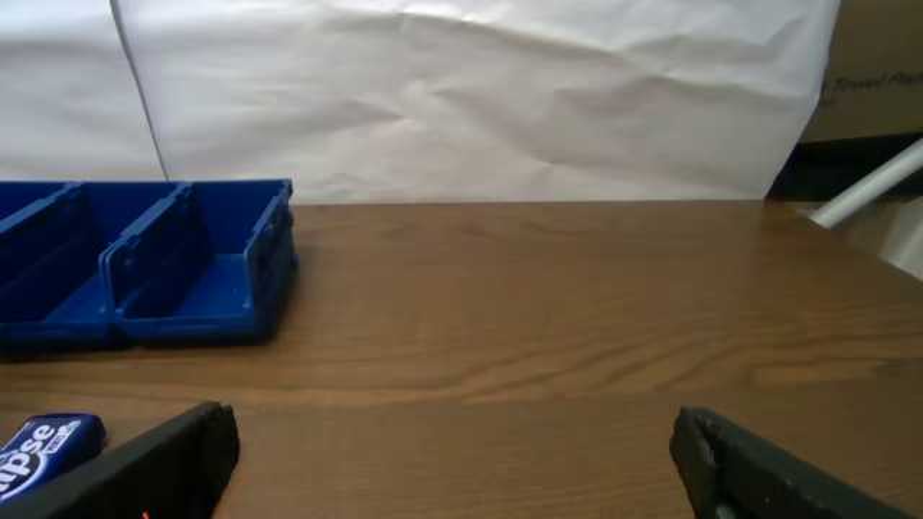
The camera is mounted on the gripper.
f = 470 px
Is the blue packet rightward of where the gripper currently is? Yes or no?
Answer: no
Exercise: find the lateral displacement from the fingertips to the blue tray at <142, 260>. Measure in cm. No need to be exact.
Answer: left: 25 centimeters
How much distance separates the camera from the blue packet (cm)? No need to be exact.
Answer: 26 centimeters
Along the approach direction, how far is the blue tray at <142, 260> past the fingertips (cm)? No need to be exact.
Answer: 24 centimeters
